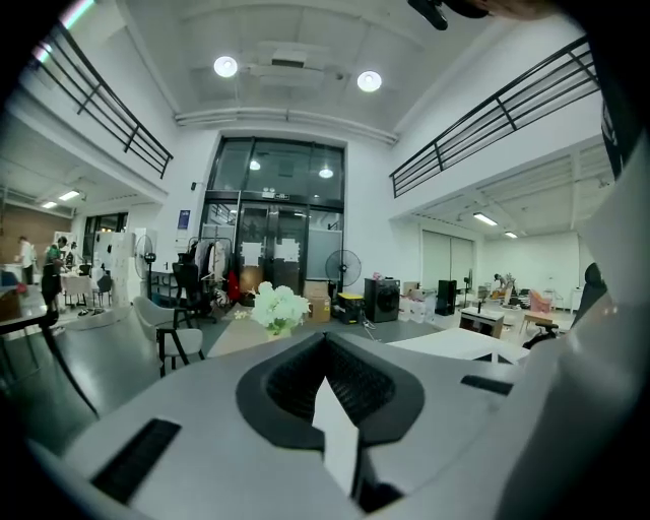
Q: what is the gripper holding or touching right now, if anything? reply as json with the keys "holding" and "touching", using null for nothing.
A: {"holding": null, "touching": null}
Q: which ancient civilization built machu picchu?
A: the inca built machu picchu in the 15th century.
Q: The spot at pixel <436, 133> farther than the flowers at <279, 306> by (feet)?
A: Looks like 6.9 feet.
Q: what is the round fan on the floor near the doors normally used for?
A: it's used to move air around and keep people cool.
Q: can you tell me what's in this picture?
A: it's a fisheye view from above a gripper in a big, high-ceilinged white room with tall dark-framed glass doors, railings up on both sides, pale flowers, chairs, tables and a fan.
Q: Of the spot at pixel <216, 199> and the spot at pixel <430, 144>, which sits deeper in the scene?
A: The spot at pixel <216, 199>, by depth.
